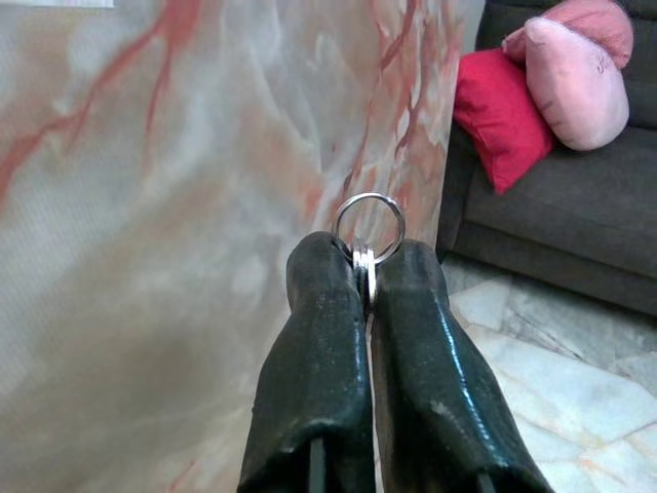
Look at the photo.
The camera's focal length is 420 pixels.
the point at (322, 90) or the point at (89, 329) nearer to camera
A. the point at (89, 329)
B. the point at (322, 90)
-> A.
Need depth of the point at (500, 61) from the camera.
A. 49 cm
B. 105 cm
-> B.
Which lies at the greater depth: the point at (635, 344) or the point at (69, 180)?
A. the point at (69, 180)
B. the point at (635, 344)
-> B.
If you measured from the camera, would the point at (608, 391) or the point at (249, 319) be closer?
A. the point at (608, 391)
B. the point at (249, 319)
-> B.
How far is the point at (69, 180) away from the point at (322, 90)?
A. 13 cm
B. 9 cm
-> A.
